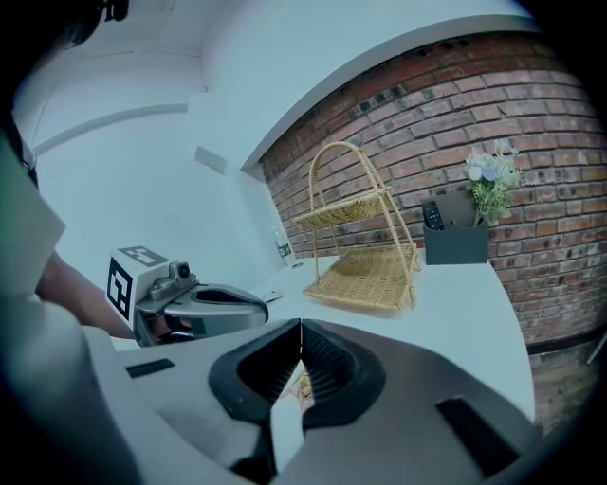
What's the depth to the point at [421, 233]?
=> About 468 mm from the camera.
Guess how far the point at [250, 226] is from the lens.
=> Looks like 870 mm.
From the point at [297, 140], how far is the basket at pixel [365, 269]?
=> Somewhere around 709 mm.
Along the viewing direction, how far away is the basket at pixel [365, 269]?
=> Roughly 389 mm.
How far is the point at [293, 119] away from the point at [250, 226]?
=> roughly 639 mm
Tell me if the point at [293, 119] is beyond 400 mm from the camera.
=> Yes
